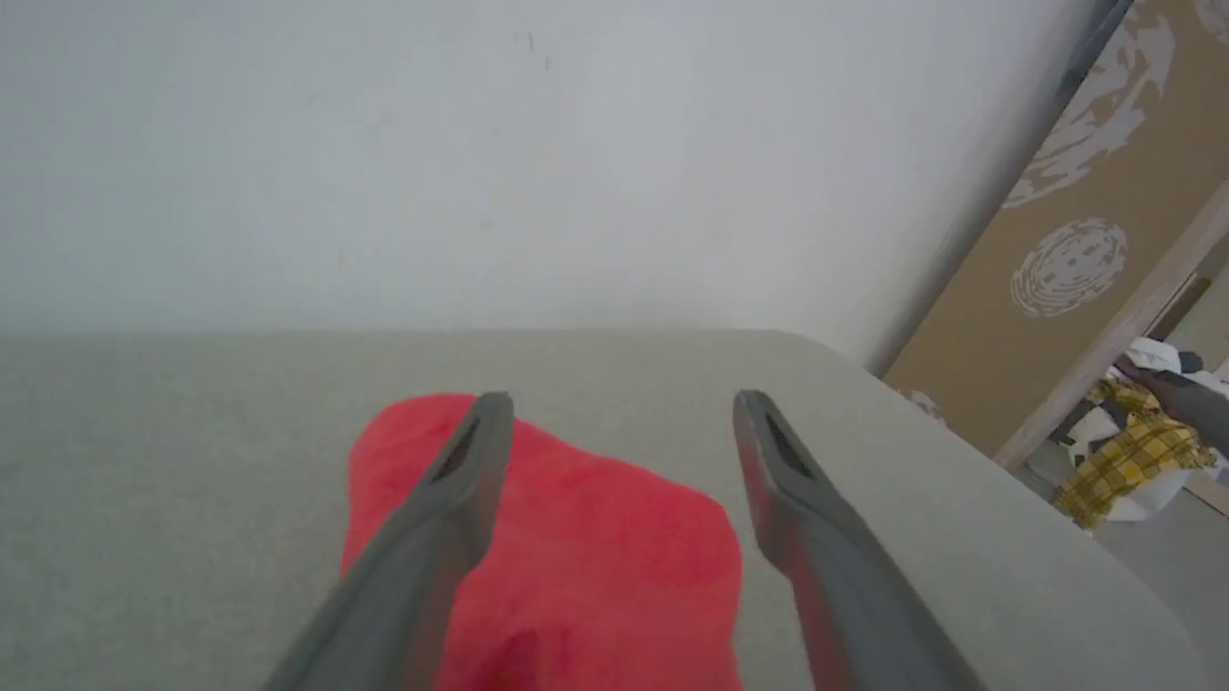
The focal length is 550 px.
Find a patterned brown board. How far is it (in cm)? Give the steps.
Location: (1109, 202)
Endpoints: (1040, 147), (1206, 253)
Span in the image = sqrt((1206 - 1040)^2 + (253 - 147)^2) = 197 px
Real span ≈ 27.0 cm
Distance = focal length * real span / span in the image = 550 * 27.0 / 197 = 75.4 cm
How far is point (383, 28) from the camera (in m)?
0.399
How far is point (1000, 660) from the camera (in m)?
0.288
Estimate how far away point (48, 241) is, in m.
0.370
